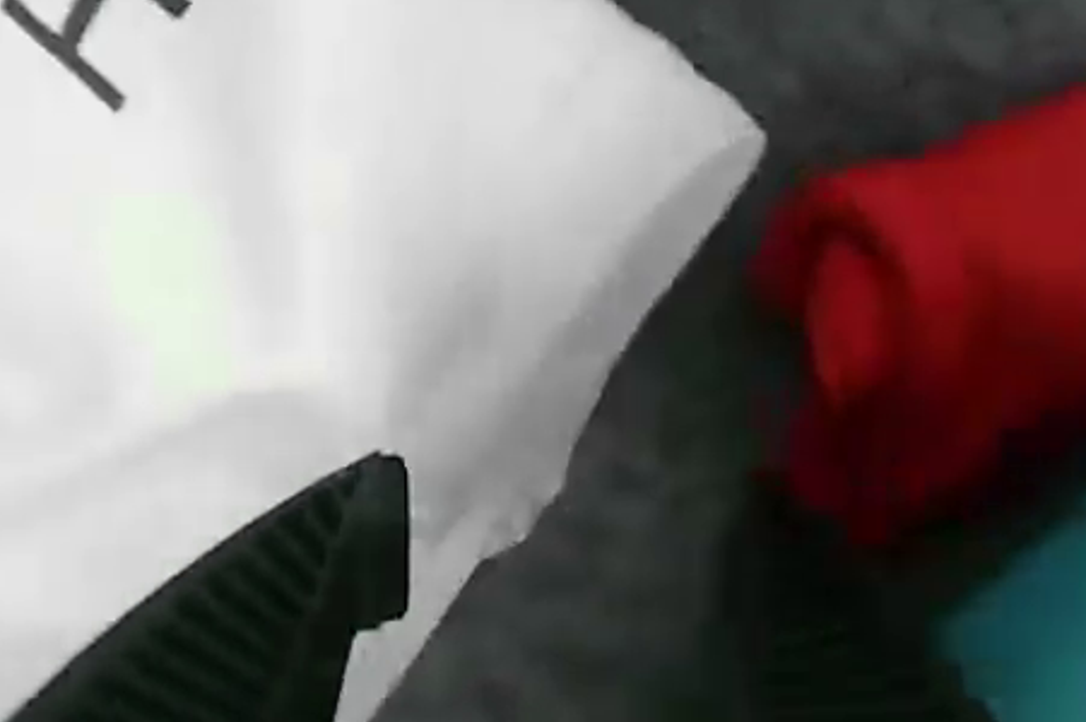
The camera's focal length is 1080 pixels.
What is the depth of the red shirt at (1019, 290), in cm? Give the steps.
Real size: about 4.4 cm
Edge pixels: (964, 133), (1072, 442)
Size in pixels = sqrt((1072 - 964)^2 + (442 - 133)^2) = 327 px
Depth = focal length * real size / size in pixels = 1080 * 4.4 / 327 = 14.5 cm
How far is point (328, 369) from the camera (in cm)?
15.1
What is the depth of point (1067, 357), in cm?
14.3
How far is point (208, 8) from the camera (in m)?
0.145
